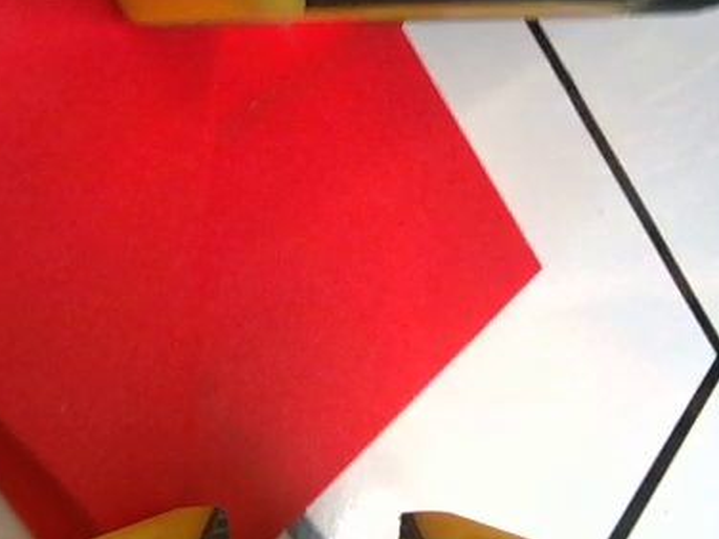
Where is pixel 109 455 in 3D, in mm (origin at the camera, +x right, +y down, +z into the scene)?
(-31, 23, 91)

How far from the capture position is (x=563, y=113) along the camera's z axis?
0.15 m

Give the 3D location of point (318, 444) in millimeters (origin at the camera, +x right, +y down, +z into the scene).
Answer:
(-6, 25, 109)

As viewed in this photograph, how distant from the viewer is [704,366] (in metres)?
0.17

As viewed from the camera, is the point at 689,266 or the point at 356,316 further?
the point at 689,266

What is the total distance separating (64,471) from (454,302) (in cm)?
6.7

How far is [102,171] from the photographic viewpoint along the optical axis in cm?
9.6

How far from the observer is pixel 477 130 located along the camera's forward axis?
0.451 feet

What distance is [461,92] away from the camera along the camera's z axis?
0.14 meters

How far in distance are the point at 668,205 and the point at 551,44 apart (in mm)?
44

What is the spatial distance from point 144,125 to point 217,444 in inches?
1.73

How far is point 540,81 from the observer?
150mm

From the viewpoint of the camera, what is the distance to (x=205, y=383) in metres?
0.10

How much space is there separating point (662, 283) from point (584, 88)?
0.144ft

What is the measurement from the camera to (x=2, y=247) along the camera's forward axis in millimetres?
87

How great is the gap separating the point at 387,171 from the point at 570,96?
5.2 centimetres

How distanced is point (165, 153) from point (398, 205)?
40 millimetres

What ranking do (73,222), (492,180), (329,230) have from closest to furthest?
(73,222), (329,230), (492,180)

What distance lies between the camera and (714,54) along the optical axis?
190 mm

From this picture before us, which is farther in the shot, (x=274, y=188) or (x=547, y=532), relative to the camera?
(x=547, y=532)

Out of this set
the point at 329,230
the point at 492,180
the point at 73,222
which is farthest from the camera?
the point at 492,180

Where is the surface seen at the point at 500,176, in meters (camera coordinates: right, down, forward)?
(0.025, -0.017, 0.139)

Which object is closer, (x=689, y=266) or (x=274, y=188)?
(x=274, y=188)
